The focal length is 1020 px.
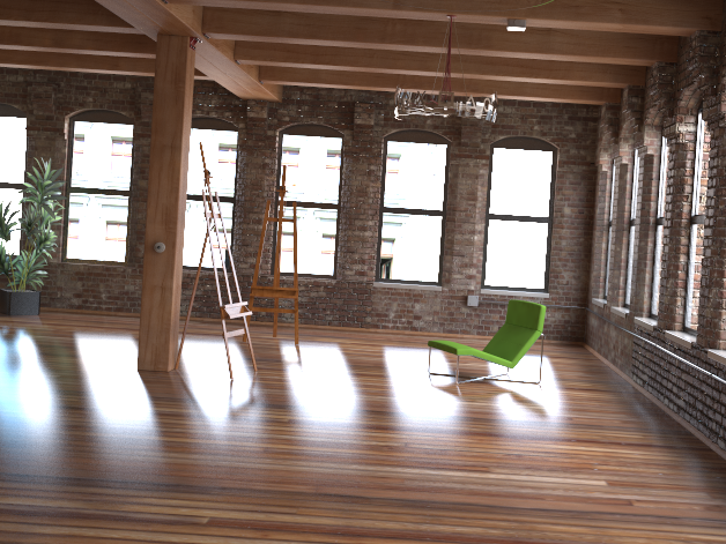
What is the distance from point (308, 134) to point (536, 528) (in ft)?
32.6

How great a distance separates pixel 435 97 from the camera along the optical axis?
7.51m

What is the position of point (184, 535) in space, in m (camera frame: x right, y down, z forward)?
(-0.80, 1.19, 4.74)

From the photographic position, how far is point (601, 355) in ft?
41.2

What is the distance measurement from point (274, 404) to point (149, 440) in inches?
64.9

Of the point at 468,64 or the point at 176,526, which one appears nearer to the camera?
the point at 176,526

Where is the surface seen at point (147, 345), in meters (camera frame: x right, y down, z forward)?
(-1.97, 0.68, 9.57)

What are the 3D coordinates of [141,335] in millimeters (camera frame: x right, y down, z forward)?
(-2020, 579, 9561)

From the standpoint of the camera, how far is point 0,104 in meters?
14.7

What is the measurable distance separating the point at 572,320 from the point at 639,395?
4.40 metres

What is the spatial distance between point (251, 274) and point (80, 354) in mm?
4207

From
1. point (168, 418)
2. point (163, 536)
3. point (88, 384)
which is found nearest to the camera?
point (163, 536)

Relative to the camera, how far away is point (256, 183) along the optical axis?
46.9 feet

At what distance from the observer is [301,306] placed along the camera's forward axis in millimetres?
14326

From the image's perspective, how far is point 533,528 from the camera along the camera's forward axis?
5.09 meters

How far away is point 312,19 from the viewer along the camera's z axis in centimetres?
933

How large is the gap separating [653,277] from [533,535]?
19.8ft

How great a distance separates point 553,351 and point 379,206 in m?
3.21

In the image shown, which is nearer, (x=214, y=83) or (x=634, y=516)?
(x=634, y=516)

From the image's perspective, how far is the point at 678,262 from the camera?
358 inches

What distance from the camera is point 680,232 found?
29.7ft

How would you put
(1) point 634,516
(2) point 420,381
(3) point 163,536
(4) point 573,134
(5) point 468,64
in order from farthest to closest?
(4) point 573,134, (5) point 468,64, (2) point 420,381, (1) point 634,516, (3) point 163,536
